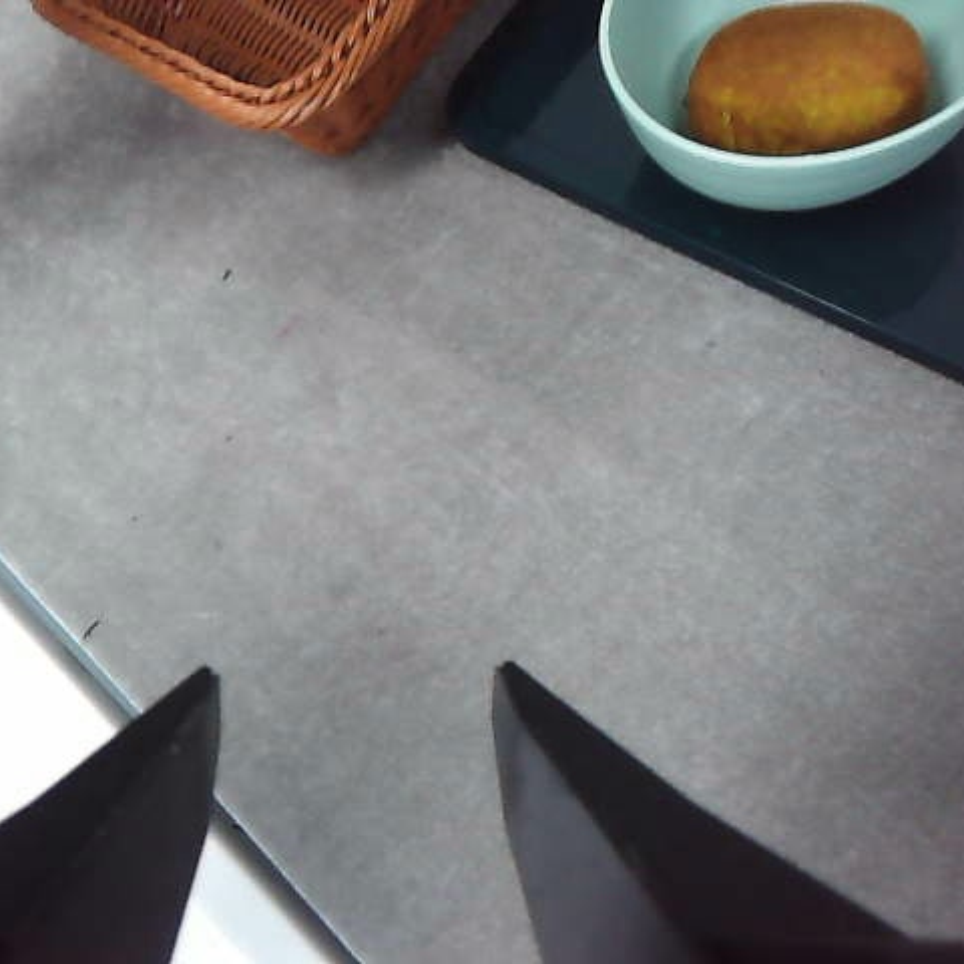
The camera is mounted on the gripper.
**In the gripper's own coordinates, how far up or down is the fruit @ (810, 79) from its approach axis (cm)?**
Shift 8.6 centimeters up.

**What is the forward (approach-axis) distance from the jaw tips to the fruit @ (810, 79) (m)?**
It's 0.196 meters.

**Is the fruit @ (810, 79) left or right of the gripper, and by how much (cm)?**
13.8 centimeters to the right.

